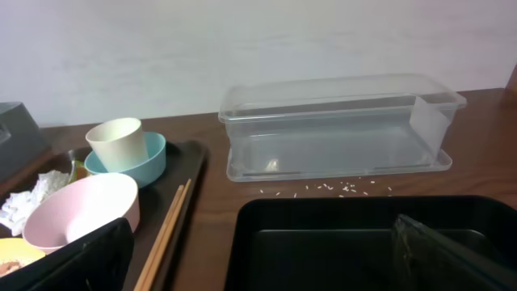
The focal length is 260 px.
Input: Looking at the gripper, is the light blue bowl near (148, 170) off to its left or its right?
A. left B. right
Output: A
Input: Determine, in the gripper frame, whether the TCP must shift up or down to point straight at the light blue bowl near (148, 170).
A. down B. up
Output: A
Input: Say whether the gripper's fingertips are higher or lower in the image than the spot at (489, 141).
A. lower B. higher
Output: A
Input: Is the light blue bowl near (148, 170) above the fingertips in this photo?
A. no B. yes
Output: B
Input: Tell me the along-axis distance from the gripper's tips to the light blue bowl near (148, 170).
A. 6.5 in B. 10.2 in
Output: B
